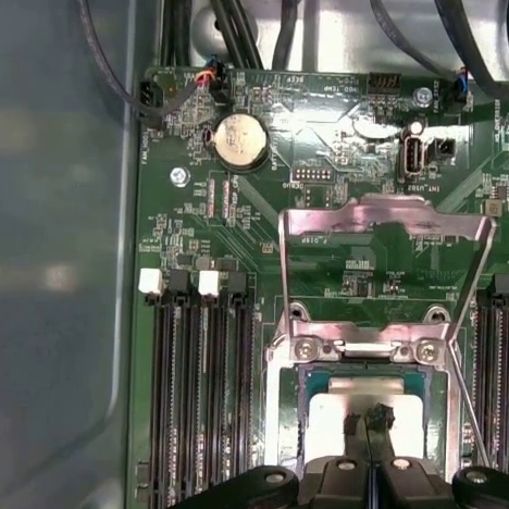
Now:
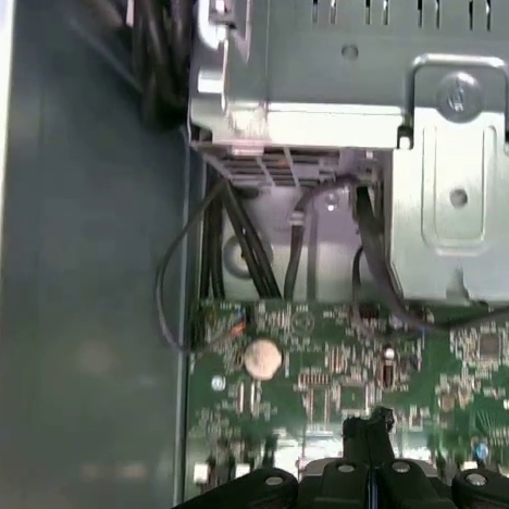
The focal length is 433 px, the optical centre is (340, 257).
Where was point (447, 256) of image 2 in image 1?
out of view
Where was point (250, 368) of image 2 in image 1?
[223, 150]
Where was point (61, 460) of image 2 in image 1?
out of view
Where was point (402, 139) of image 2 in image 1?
out of view
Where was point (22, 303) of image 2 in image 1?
out of view
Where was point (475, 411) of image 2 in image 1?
out of view
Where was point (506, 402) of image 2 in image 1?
out of view
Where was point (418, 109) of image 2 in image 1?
out of view
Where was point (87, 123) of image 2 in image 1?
out of view
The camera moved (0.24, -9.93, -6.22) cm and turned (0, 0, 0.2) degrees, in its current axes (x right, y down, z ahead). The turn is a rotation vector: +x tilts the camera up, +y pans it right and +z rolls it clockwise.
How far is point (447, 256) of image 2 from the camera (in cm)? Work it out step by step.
Match in image 1: out of view, so can't triangulate
Estimated depth: about 15.4 cm
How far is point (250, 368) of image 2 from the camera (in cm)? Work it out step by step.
Match in image 1: (223, 150)
Lens distortion: small
With the camera's turn undone = (223, 150) rotated by (0, 0, -0.2) degrees = (223, 150)
Shift in y = 150 - 368 = -218 px
Pixels from centre = 150 - 257 = -107 px
Depth = (focal length * move down - pixels from centre * move ahead) / shift = (433 * (-9.93) - (-107) * (-6.22)) / (-218) = (-4299.69 - 665.54) / (-218) = -4965.23 / (-218) = 22.8 cm
